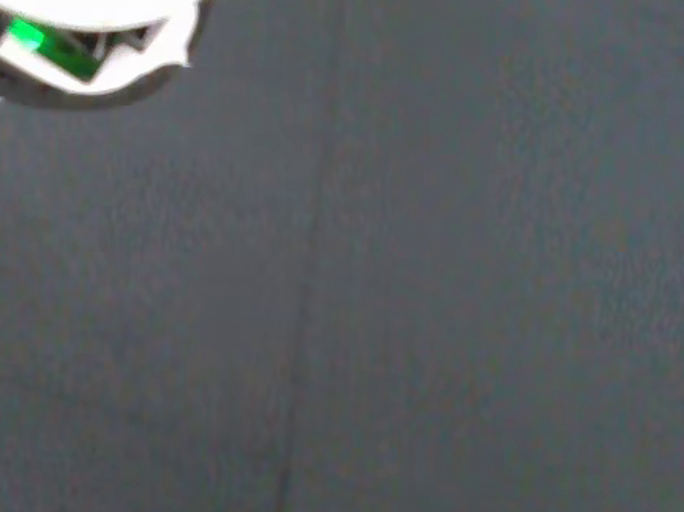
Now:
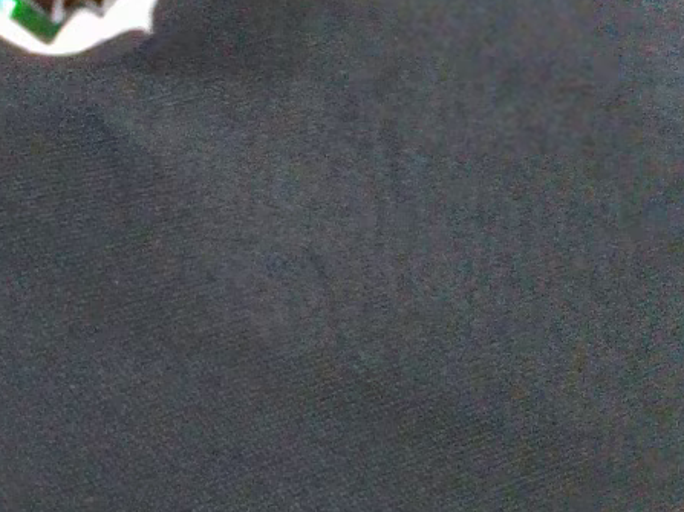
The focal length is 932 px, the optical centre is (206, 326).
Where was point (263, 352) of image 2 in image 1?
out of view
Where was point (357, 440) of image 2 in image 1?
out of view
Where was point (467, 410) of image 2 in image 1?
out of view
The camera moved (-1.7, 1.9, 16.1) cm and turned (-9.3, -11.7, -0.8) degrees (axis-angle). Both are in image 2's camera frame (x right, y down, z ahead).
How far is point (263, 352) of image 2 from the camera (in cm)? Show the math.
In image 1: out of view, so can't triangulate
Depth ~ 13.6 cm
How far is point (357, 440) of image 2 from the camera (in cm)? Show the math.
In image 1: out of view, so can't triangulate
Depth ~ 13.6 cm
